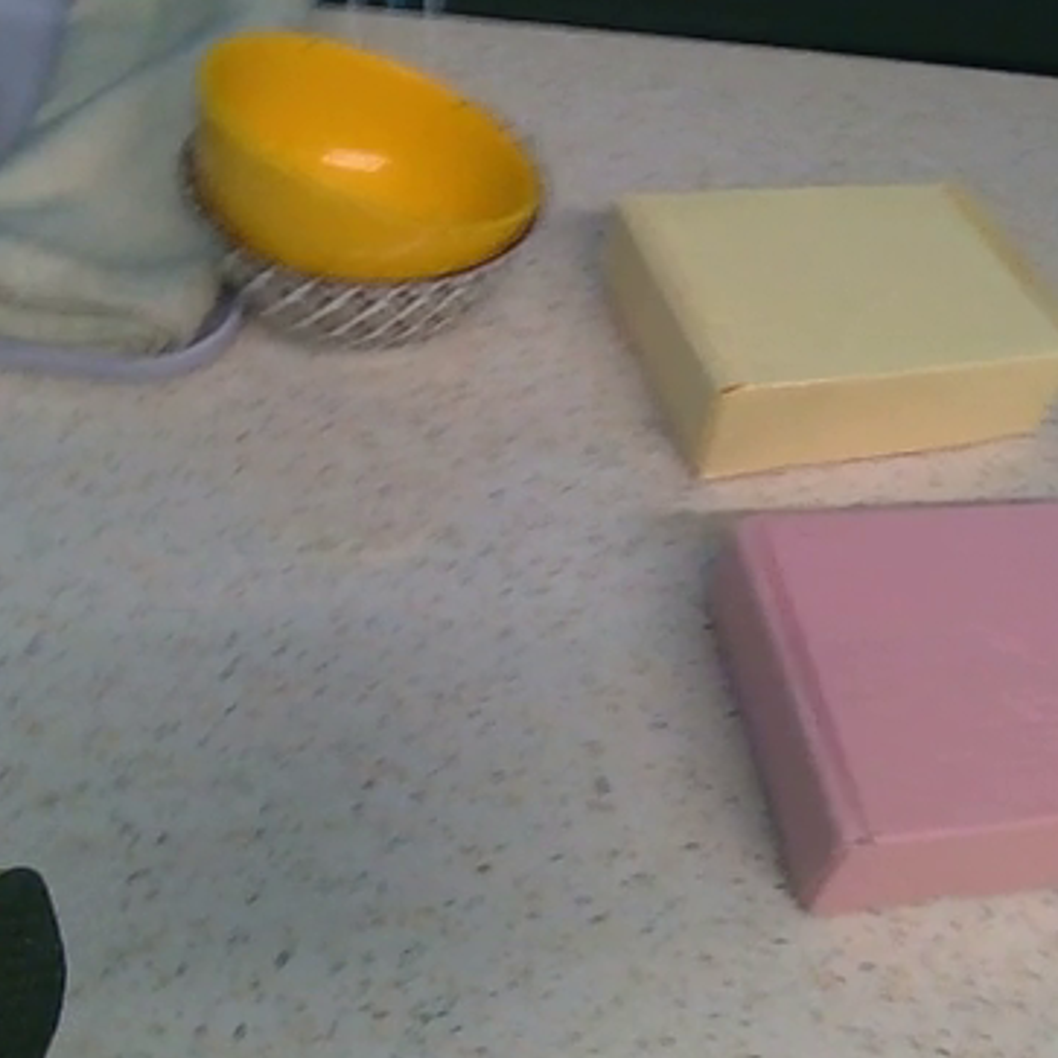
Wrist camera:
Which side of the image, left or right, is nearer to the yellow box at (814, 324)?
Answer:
right
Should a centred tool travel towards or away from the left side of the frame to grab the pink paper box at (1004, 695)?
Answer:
away from
